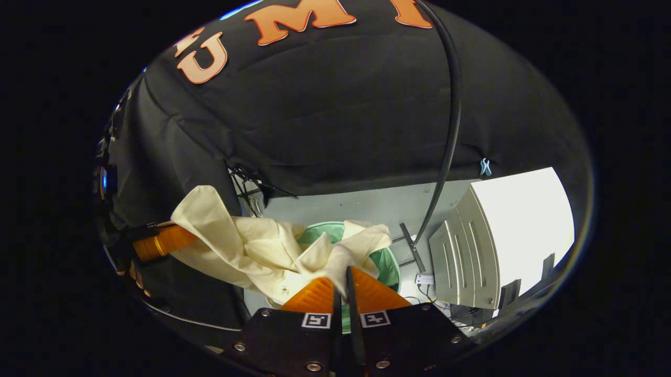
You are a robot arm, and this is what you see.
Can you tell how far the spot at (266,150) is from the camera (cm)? Somewhere near 80.2 cm.
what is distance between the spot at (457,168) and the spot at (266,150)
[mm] About 1201 mm.
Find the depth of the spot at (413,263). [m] The spot at (413,263) sits about 0.765 m away.
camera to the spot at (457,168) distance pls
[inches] It's roughly 36.2 in from the lens.
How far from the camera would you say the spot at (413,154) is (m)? The depth is 0.823 m.
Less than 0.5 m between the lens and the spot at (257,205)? no
